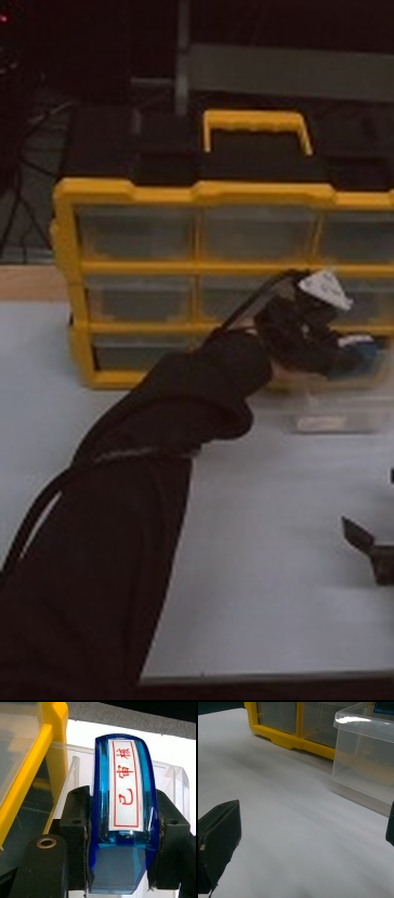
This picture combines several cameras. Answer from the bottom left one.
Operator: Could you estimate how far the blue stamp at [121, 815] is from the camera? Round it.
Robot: Estimated at 0.08 metres.
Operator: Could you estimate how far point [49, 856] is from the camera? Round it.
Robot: Estimated at 0.07 metres.
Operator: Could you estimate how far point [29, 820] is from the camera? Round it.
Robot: Estimated at 0.23 metres.
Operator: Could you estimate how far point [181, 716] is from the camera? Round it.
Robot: Estimated at 1.24 metres.
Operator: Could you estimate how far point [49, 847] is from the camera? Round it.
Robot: Estimated at 0.07 metres.
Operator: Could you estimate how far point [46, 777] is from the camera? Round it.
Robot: Estimated at 0.20 metres.
